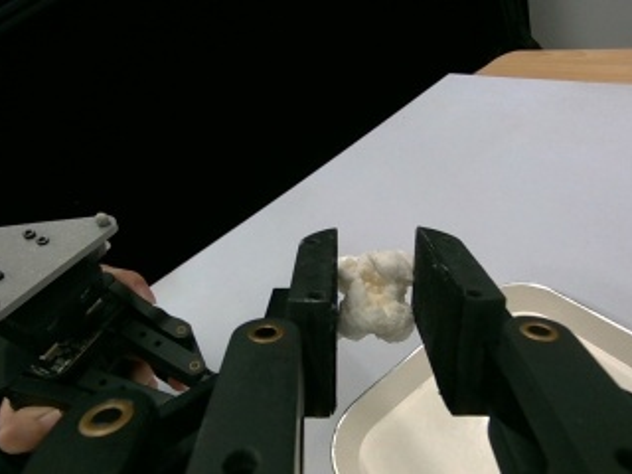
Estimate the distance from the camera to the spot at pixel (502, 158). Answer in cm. The camera is separated from the spot at pixel (502, 158) by 37.1 cm.
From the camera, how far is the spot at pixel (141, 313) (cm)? The camera sees the spot at pixel (141, 313) at a depth of 21.7 cm.
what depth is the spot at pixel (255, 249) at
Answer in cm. Seen from the camera, the spot at pixel (255, 249) lies at a depth of 46.4 cm.
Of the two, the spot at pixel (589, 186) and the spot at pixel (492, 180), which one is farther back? Of the spot at pixel (589, 186) and the spot at pixel (492, 180), the one with the larger depth is the spot at pixel (492, 180).
